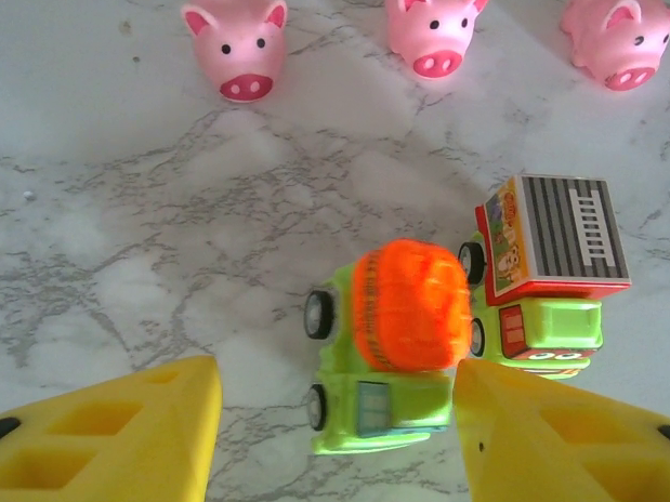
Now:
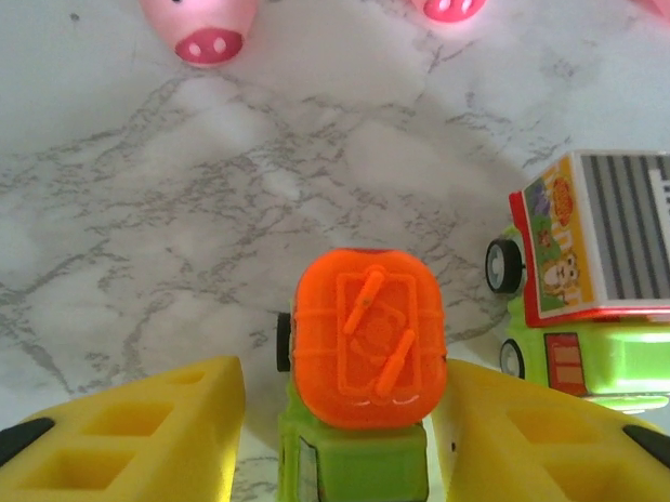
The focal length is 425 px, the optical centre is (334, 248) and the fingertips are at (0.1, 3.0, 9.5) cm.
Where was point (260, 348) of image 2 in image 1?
[280, 321]
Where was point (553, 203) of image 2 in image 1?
[504, 211]
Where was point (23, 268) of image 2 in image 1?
[91, 253]
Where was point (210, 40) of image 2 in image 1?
[248, 83]
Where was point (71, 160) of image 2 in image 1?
[131, 170]
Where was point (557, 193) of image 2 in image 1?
[506, 203]
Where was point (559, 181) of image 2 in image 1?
[507, 195]
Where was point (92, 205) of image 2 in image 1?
[147, 205]
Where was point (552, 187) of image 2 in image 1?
[503, 200]
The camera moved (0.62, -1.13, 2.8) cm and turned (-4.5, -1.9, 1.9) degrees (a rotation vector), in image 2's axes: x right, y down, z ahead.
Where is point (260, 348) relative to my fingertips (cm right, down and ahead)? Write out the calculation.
In image 1: (280, 321)
Lens distortion: small
With the camera's turn undone = (280, 321) rotated by (4.5, 1.9, -1.9) degrees = (297, 288)
Shift in y = 288 − 348 = -60 px
Pixels from centre = 288 − 248 = 40 px
Depth = (focal length × move down − pixels from centre × move ahead) / shift = (425 × (-1.13) − 40 × 2.8) / (-60) = (-480.25 − 112) / (-60) = -592.25 / (-60) = 9.9 cm
Right of the camera = (x − centre x) × depth / focal length = (260 − 334) × 9.9 / 425 = -1.7 cm
Down from the camera = (y − centre y) × depth / focal length = (348 − 248) × 9.9 / 425 = 2.3 cm
Offset = (right, down, depth) − fingertips = (-1.7, 2.3, 9.9) − (0.1, 3.0, 9.5) = (-1.8, -0.7, 0.4) cm
Would the fingertips close on that exact spot? maybe
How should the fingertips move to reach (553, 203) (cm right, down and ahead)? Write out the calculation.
In image 1: (504, 211)
Lens distortion: small
With the camera's turn undone = (504, 211) rotated by (4.5, 1.9, -1.9) degrees = (521, 170)
Shift in y = 170 − 203 = -33 px
Pixels from centre = 170 − 248 = -78 px
Depth = (focal length × move down − pixels from centre × move ahead) / shift = (425 × (-1.13) − (-78) × 2.8) / (-33) = (-480.25 − (-218.4)) / (-33) = -261.85 / (-33) = 7.9 cm
Right of the camera = (x − centre x) × depth / focal length = (553 − 334) × 7.9 / 425 = 4.1 cm
Down from the camera = (y − centre y) × depth / focal length = (203 − 248) × 7.9 / 425 = -0.8 cm
Offset = (right, down, depth) − fingertips = (4.1, -0.8, 7.9) − (0.1, 3.0, 9.5) = (4.0, -3.8, -1.6) cm
Would the fingertips close on that exact spot? no
